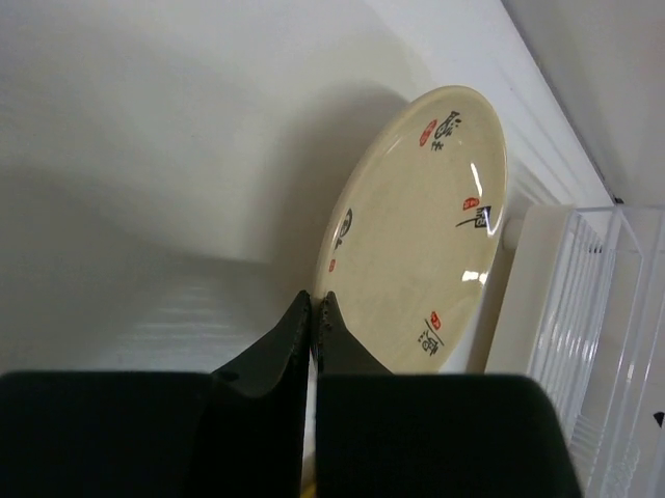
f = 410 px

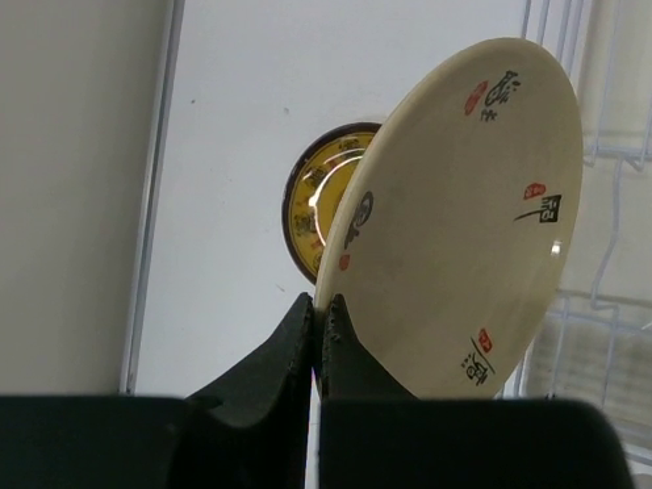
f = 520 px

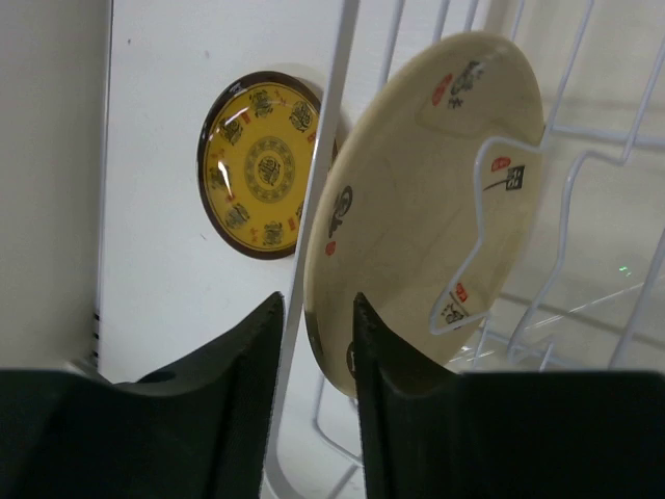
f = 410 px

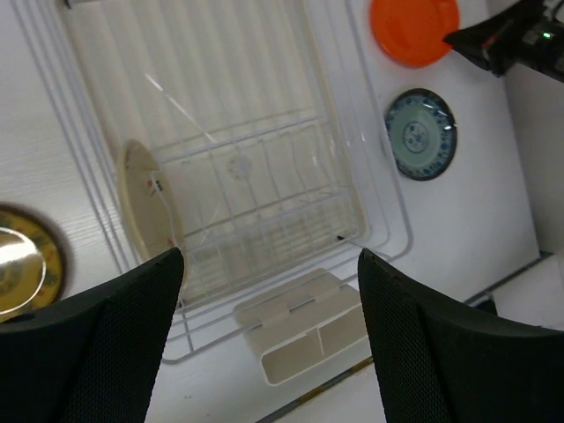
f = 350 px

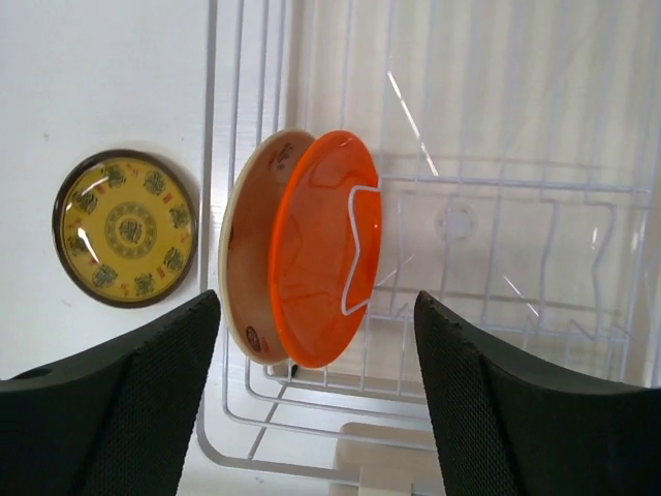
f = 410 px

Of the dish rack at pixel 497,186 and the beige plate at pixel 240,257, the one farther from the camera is the dish rack.
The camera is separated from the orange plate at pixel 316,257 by 24.0 cm.
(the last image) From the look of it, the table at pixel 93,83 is 38.6 cm from the camera.
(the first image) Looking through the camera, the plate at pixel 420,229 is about 20.5 cm away.
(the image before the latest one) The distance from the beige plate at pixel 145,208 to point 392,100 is 42.7 cm.
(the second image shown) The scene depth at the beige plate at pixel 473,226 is 20.3 cm.
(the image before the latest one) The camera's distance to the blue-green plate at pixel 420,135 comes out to 57.5 cm.
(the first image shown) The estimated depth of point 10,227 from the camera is 10.0 cm.
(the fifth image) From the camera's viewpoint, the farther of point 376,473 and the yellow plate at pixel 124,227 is the yellow plate at pixel 124,227.
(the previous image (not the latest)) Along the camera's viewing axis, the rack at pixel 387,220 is 56.0 cm out.
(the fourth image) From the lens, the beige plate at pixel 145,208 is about 31.6 cm away.
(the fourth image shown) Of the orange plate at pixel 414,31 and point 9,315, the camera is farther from the orange plate at pixel 414,31.
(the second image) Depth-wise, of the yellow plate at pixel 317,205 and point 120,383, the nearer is the yellow plate at pixel 317,205.
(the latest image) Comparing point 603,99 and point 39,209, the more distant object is point 39,209.
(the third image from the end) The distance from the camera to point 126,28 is 42.7 cm.
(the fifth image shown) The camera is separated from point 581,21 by 30.5 cm.
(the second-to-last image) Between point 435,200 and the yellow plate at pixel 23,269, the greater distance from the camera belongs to point 435,200.
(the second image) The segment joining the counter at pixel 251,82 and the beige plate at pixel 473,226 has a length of 37.2 cm.
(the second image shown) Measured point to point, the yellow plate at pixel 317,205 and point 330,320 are 35.1 cm apart.
